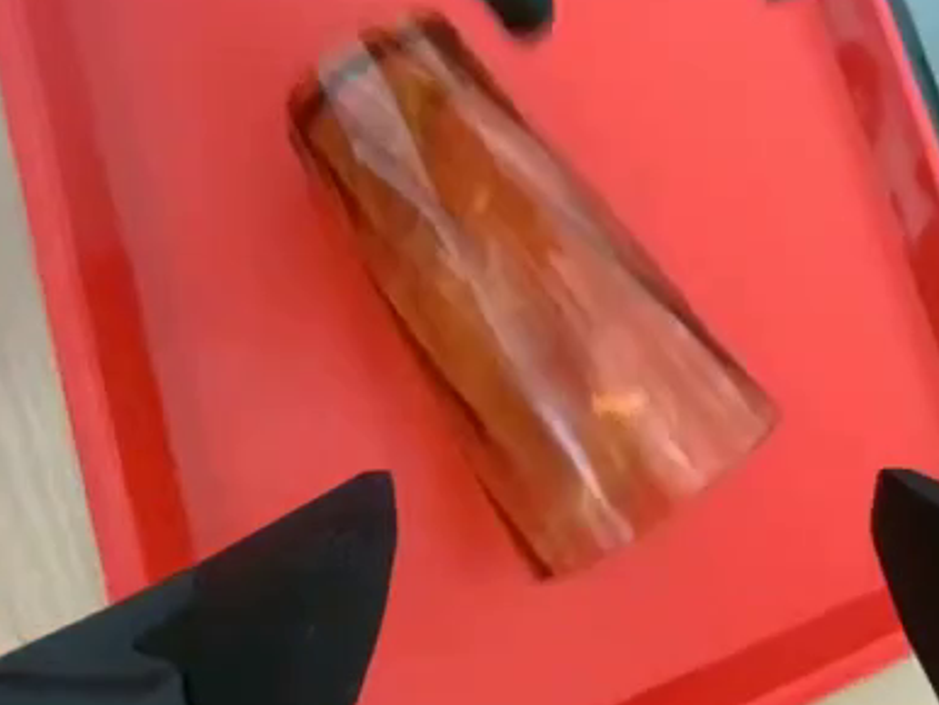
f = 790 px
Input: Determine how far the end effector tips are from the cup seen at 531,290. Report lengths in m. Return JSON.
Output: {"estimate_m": 0.097}
